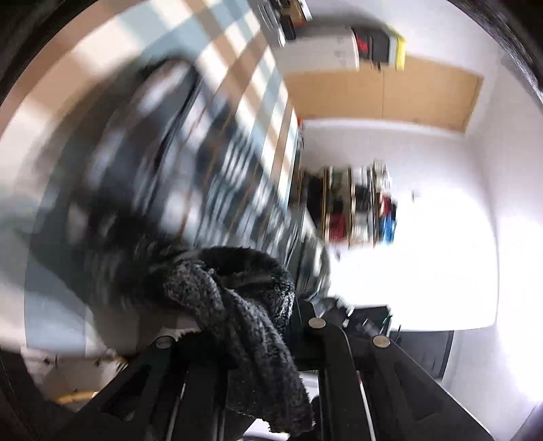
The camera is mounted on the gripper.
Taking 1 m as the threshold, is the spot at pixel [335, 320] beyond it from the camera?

No

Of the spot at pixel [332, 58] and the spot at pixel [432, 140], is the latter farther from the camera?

Yes

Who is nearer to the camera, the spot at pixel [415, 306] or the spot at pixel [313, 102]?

In the depth comparison of the spot at pixel [415, 306] and the spot at pixel [313, 102], the closer one is the spot at pixel [415, 306].

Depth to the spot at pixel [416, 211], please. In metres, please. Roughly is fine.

The range from the camera to the spot at pixel [416, 211] is 1.7 m.

